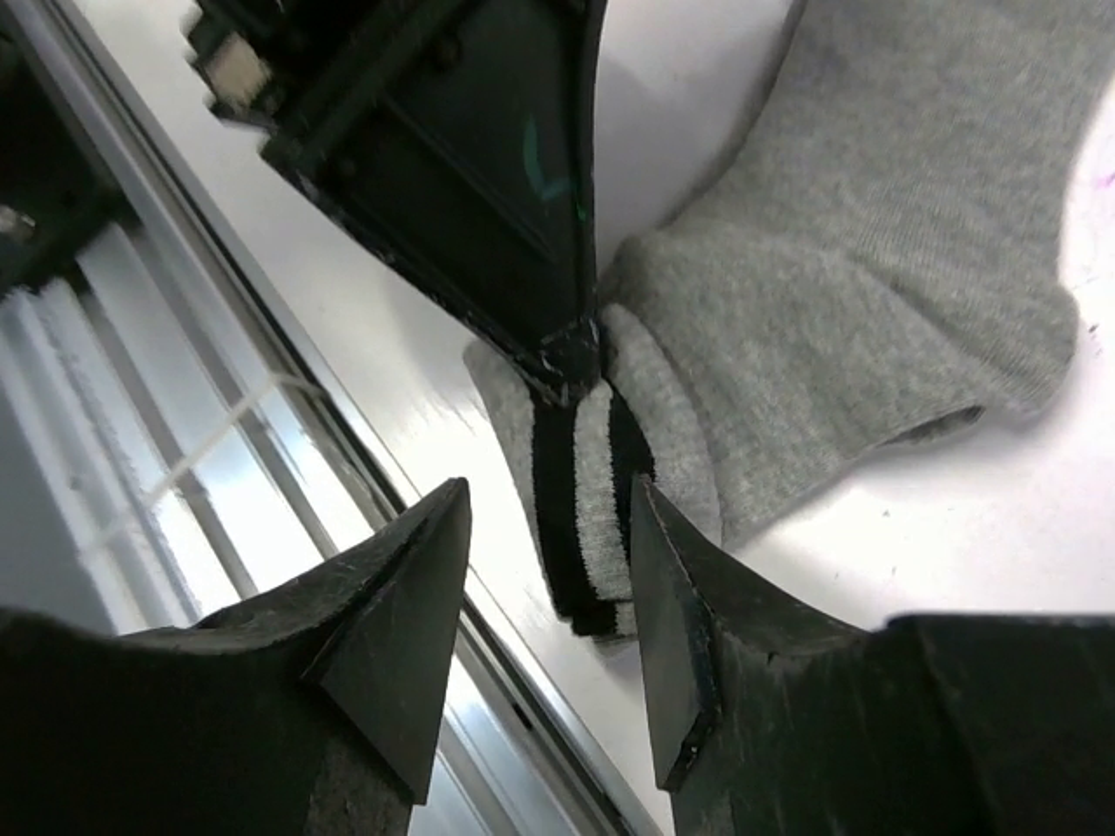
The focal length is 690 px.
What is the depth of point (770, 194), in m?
0.187
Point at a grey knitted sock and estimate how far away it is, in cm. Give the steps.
Position in the image: (858, 295)
Edges: (652, 235), (1069, 295)
Apparent size = sqrt((1069 - 652)**2 + (295 - 235)**2) = 421 px
Actual size ~ 10.2 cm
Depth = focal length * actual size / apparent size = 690 * 10.2 / 421 = 16.7 cm
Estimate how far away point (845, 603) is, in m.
0.160
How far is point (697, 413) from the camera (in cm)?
17.4
